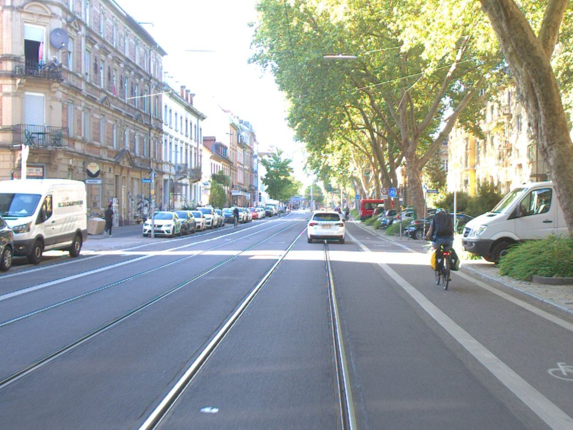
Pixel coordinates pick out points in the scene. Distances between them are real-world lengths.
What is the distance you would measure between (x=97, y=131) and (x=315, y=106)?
14815 mm

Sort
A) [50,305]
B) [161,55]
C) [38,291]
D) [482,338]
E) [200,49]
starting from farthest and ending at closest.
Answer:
[161,55], [200,49], [38,291], [50,305], [482,338]

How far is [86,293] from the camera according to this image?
1415 centimetres

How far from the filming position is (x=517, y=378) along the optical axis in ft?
23.1

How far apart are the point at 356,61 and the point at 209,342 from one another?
34941mm

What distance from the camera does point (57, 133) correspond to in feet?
140

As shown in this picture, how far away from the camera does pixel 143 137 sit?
209 ft

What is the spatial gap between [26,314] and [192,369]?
5241 mm

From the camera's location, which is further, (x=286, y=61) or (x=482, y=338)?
(x=286, y=61)

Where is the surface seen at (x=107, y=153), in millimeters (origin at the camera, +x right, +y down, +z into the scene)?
(-12357, -4058, 52299)

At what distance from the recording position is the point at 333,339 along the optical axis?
8959mm

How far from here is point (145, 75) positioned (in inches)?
2508

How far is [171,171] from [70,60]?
29.8 m

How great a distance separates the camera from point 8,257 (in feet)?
67.7

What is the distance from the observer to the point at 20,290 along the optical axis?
15333 mm

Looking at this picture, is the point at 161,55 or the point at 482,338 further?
the point at 161,55

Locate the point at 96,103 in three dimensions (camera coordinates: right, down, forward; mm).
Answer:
(-12496, -7024, 49970)

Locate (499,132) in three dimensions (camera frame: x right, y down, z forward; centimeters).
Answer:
(1927, -708, 6608)

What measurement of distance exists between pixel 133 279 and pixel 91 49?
35.2 m

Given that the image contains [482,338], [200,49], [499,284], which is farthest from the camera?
[200,49]

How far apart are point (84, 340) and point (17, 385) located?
2.44 metres

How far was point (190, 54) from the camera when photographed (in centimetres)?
3476
